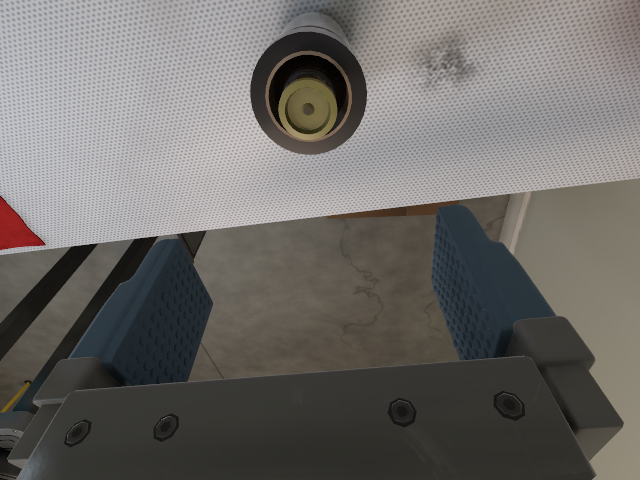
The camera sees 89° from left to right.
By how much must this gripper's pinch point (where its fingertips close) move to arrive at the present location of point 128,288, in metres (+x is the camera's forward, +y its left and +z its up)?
(-0.027, 0.057, -0.007)

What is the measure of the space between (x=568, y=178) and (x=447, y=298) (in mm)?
309

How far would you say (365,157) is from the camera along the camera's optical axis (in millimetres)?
316

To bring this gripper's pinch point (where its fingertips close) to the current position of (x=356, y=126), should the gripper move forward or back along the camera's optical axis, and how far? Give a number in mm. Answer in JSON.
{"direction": "forward", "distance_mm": 41}

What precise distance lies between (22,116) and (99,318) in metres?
0.312

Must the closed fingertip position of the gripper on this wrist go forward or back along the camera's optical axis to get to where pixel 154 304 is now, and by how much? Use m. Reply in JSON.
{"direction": "back", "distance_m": 0.028}

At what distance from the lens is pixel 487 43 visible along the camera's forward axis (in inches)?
10.11

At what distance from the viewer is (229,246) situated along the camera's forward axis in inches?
54.31

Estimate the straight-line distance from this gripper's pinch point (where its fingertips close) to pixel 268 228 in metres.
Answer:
1.208

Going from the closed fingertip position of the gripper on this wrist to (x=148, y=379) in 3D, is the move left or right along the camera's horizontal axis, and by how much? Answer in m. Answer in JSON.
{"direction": "left", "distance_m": 0.047}

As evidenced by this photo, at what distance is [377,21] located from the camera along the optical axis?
9.76 inches

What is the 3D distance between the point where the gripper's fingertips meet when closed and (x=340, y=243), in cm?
124.0

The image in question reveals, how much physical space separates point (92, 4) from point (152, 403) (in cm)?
30.3

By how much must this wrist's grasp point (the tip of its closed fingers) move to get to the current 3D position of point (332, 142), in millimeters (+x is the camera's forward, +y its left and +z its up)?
(46, -10, 61)

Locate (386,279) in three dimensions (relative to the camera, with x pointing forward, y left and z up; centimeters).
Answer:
(150.0, -30.3, -18.0)

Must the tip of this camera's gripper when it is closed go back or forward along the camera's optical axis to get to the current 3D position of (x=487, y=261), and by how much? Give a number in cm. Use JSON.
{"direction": "back", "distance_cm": 4.1}

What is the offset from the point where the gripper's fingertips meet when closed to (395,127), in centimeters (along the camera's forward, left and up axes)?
(16.7, -7.2, 11.0)

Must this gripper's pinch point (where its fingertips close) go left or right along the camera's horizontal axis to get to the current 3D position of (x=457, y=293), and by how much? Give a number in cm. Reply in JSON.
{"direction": "right", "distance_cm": 4.6}

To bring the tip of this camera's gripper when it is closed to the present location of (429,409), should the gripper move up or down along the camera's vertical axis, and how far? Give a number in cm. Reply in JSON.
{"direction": "down", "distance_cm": 2.1}

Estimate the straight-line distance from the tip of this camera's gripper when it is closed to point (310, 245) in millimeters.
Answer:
1245
